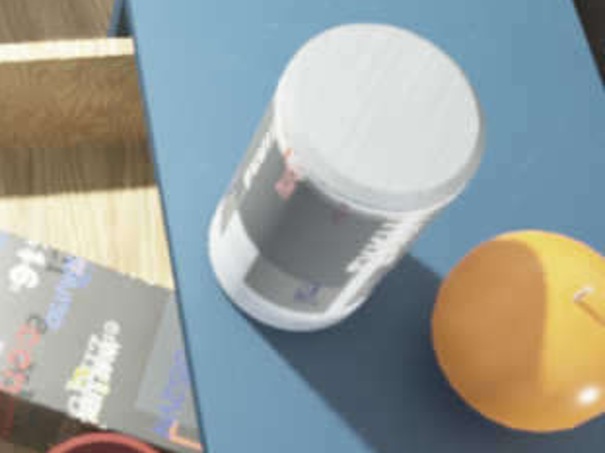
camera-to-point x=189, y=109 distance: 50.7 cm
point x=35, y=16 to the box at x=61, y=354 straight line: 66.3 cm
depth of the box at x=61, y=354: 49.9 cm
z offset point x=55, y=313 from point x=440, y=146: 12.1 cm
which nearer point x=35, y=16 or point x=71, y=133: point x=71, y=133
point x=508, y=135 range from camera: 54.2 cm
